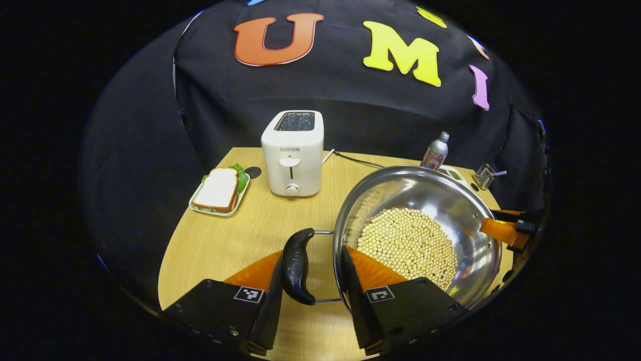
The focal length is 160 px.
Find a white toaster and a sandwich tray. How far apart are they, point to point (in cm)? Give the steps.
White toaster: at (293, 153), depth: about 27.1 cm
Sandwich tray: at (234, 209), depth: about 29.4 cm
Offset across the image: about 17.7 cm
Depth offset = 29.4 - 27.1 = 2.3 cm
Total distance = sqrt(offset across the image^2 + depth offset^2) = sqrt(17.7^2 + 2.3^2) = 17.8 cm
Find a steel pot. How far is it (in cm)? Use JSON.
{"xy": [425, 195], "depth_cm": 21.4}
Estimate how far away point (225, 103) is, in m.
0.434
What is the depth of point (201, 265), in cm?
20.2
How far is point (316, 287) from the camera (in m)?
0.209
